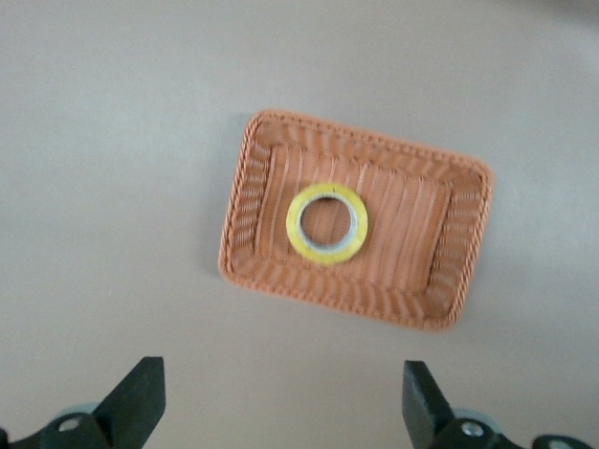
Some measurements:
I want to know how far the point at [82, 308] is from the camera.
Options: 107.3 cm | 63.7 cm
63.7 cm
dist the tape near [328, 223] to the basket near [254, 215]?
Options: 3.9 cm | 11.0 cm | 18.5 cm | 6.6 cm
11.0 cm
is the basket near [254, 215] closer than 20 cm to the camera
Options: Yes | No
No
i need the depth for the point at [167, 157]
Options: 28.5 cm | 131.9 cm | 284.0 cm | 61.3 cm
61.3 cm
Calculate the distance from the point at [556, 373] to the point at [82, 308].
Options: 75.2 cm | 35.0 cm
75.2 cm
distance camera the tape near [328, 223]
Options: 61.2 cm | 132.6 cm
61.2 cm
